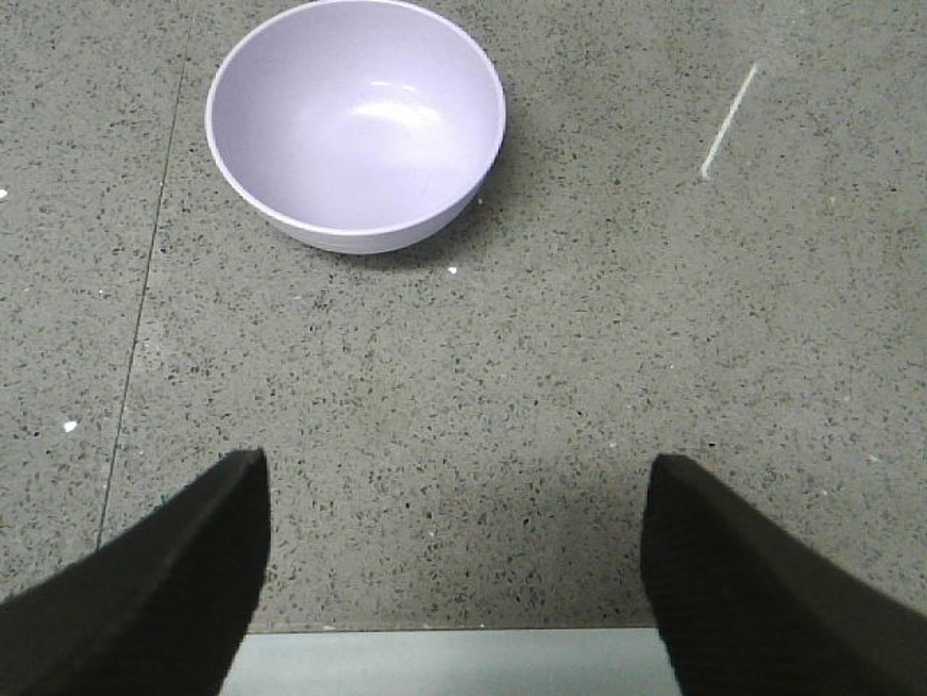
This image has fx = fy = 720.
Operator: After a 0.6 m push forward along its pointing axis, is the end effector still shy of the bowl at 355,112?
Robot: No
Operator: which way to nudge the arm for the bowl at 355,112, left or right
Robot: The answer is left.
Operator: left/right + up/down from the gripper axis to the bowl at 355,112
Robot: Shift 0.052 m left and 0.039 m up.
